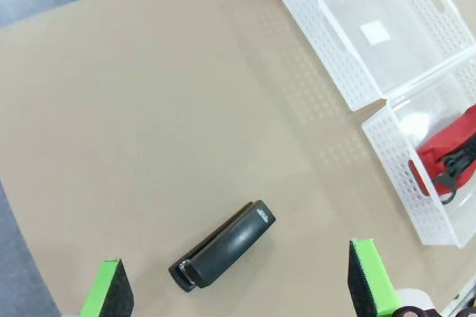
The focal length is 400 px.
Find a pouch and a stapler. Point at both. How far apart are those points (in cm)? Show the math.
Pouch: pixel (454, 152), depth: about 45.0 cm
Stapler: pixel (223, 245), depth: about 37.8 cm
Gap in the image plane: about 31.6 cm
Depth gap = 45.0 - 37.8 = 7.2 cm
Total distance = sqrt(gap in the image plane^2 + depth gap^2) = sqrt(31.6^2 + 7.2^2) = 32.4 cm
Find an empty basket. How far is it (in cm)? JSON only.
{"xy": [372, 19], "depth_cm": 59.5}
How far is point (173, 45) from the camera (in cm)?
48.5
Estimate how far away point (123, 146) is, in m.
0.43
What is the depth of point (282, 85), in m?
0.51
